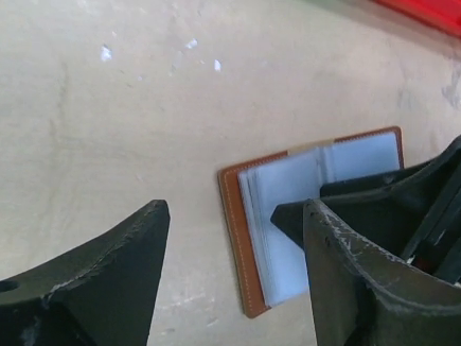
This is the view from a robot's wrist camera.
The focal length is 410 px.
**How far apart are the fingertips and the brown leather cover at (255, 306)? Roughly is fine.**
Approx. 16 centimeters

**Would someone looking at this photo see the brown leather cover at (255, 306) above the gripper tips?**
No

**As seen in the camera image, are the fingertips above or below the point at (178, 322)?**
Above

